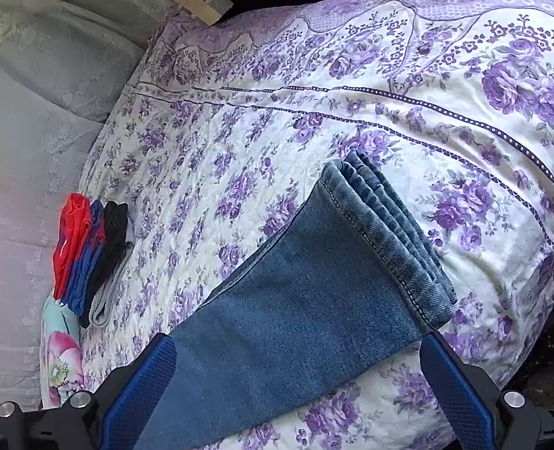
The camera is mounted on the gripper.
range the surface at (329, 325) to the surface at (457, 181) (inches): 4.8
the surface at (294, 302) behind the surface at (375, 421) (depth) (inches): 1.8
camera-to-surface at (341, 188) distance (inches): 6.2
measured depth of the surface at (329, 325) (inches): 6.9
